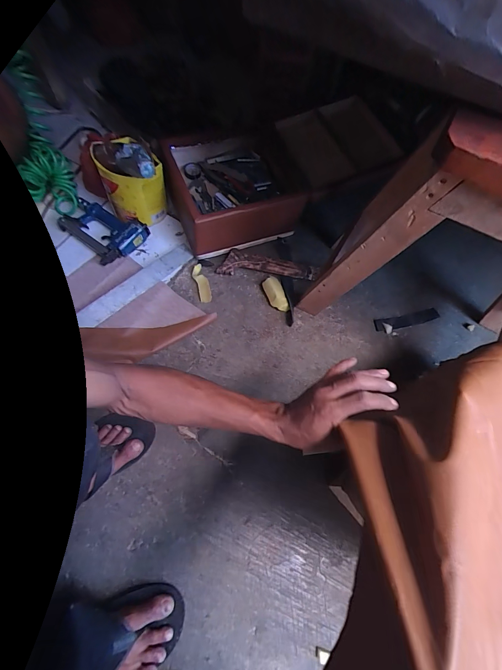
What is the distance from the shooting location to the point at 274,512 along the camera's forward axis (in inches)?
23.86

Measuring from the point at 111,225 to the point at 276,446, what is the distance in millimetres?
643

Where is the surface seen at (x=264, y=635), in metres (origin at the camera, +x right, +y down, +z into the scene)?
(0.023, 0.507, 0.535)

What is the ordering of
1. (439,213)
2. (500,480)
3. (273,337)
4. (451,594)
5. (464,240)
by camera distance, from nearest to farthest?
1. (451,594)
2. (500,480)
3. (439,213)
4. (273,337)
5. (464,240)

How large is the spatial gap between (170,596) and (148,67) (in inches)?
48.88

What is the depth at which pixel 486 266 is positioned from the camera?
2.683 ft

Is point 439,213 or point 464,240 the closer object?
point 439,213

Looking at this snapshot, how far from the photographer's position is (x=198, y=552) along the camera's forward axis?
0.572 m

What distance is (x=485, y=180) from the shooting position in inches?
14.01

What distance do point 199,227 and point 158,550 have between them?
2.095 feet

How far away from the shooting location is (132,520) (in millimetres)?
581

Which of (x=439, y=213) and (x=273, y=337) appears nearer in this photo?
(x=439, y=213)

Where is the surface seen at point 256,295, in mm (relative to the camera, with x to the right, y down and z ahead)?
(14, -98, 790)

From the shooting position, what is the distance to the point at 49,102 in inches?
34.95

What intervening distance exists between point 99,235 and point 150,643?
80.6 cm

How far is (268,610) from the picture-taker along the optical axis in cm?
55.0

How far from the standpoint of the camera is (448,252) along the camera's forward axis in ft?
2.812

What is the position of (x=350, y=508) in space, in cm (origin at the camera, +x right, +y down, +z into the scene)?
(19.0, 33.1, 60.5)

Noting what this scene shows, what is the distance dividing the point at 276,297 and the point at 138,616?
0.645 m

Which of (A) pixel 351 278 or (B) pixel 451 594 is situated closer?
(B) pixel 451 594

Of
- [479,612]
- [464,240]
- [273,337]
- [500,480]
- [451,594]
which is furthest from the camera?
[464,240]

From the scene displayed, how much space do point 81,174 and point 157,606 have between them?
965 millimetres

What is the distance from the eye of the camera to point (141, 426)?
0.638 meters
